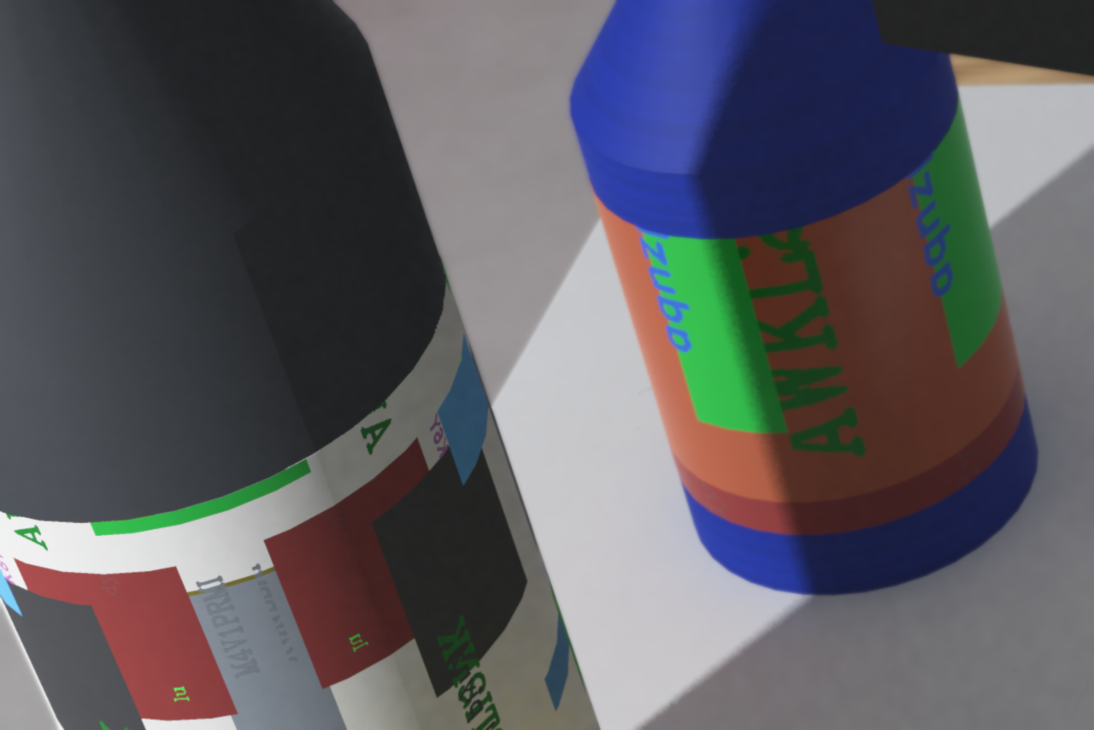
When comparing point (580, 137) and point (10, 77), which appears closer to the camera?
point (10, 77)

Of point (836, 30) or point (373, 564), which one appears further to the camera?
point (836, 30)

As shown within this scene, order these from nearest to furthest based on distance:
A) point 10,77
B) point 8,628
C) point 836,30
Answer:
1. point 10,77
2. point 836,30
3. point 8,628

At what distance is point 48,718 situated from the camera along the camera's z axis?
1.79 m

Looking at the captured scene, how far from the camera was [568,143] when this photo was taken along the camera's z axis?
2113mm

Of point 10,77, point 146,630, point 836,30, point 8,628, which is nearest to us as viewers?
point 10,77

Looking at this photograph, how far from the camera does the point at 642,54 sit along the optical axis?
589 mm

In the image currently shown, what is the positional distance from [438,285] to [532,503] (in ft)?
0.71

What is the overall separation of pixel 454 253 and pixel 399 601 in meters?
1.58

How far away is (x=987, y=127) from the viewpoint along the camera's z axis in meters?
0.75

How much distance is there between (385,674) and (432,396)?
0.130 ft

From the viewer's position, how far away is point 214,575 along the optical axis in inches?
17.93

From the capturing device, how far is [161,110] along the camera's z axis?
427 mm

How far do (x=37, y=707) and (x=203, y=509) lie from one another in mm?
1377

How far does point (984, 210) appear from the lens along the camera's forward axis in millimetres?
621

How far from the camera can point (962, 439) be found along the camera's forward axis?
24.51 inches

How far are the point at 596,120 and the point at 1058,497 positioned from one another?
0.12m

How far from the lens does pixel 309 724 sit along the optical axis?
0.47 meters

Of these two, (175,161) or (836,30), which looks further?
(836,30)

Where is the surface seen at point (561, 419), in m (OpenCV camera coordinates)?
(0.003, 0.011, 0.702)

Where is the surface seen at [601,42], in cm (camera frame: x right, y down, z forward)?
(1.0, -5.7, 60.4)

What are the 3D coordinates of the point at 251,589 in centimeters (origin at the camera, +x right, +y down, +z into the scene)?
(-4.0, 3.0, 45.7)

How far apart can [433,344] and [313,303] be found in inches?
1.10
